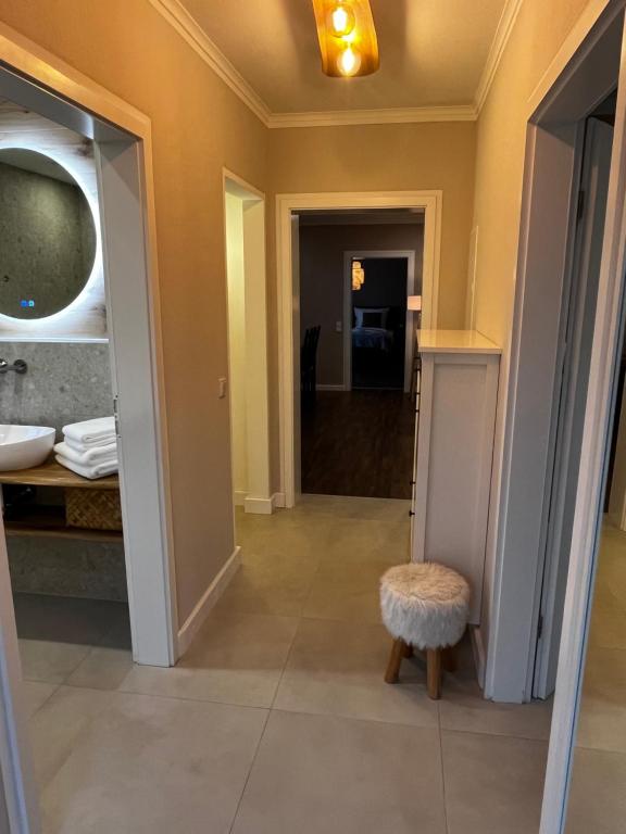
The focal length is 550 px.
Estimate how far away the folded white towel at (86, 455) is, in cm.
227.3
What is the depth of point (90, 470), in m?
2.27
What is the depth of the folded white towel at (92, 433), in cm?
231.6
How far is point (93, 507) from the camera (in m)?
2.37
